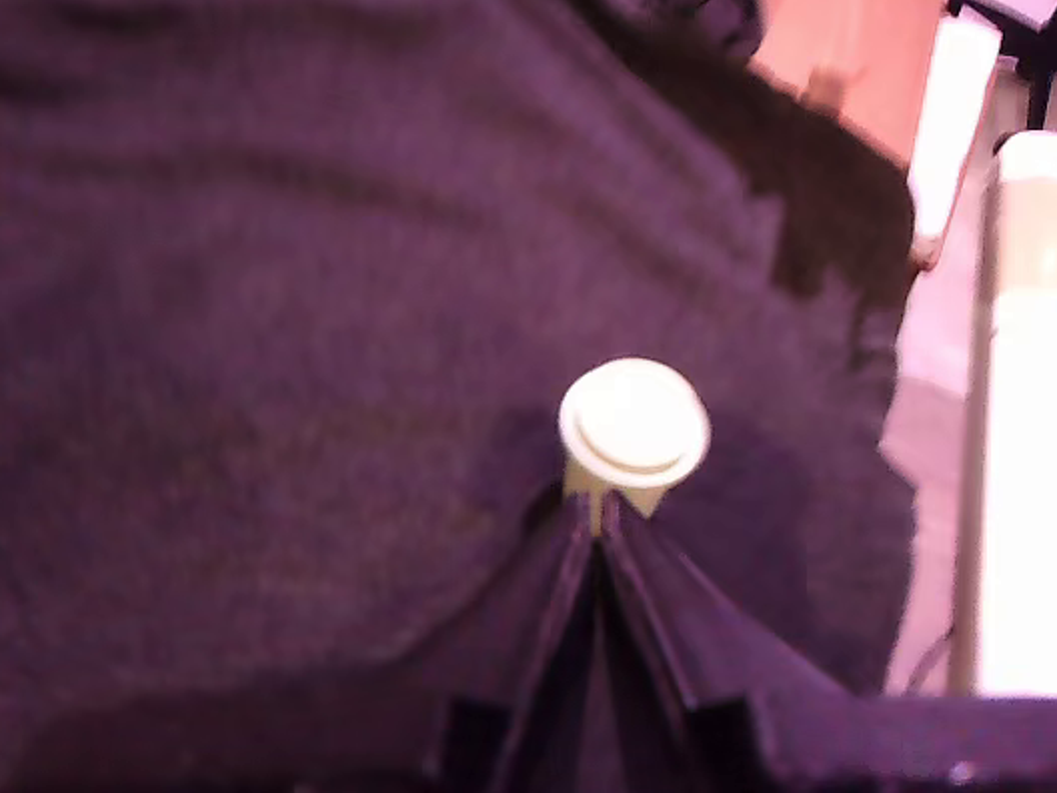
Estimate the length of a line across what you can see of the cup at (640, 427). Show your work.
True size ≈ 4.1 cm
Edge pixels: (565, 483), (692, 389)
Apparent size = sqrt((692 - 565)^2 + (483 - 389)^2) = 158 px
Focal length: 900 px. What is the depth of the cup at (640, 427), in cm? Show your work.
Distance = focal length * true size / apparent size = 900 * 4.1 / 158 = 23.4 cm
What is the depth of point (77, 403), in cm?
24.2
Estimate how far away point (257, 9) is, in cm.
33.9
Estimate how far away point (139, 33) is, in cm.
32.8
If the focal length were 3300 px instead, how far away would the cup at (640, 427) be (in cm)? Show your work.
Distance = focal length * true size / apparent size = 3300 * 4.1 / 158 = 85.6 cm
